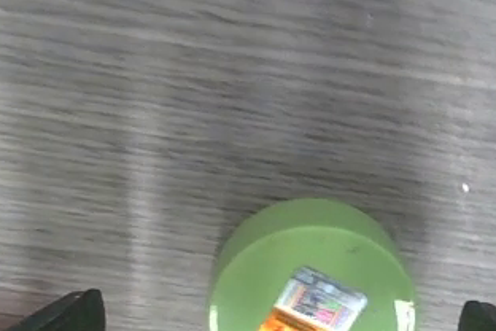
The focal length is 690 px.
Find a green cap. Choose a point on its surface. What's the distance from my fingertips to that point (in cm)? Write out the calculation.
Where the fingertips would meet: pixel (274, 316), depth ≈ 14.9 cm
Green cap: pixel (310, 292), depth ≈ 15.6 cm
Forward = object depth − fingertip depth = 15.6 − 14.9 = 0.7 cm
Right of the fingertips ≈ 0.8 cm
Down from the fingertips ≈ -0.5 cm
Total distance = √(forward² + right² + down²) = √(0.7² + 0.8² + (-0.5)²) = 1.2 cm
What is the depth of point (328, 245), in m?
0.153
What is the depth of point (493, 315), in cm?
13.4
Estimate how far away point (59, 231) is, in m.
0.168
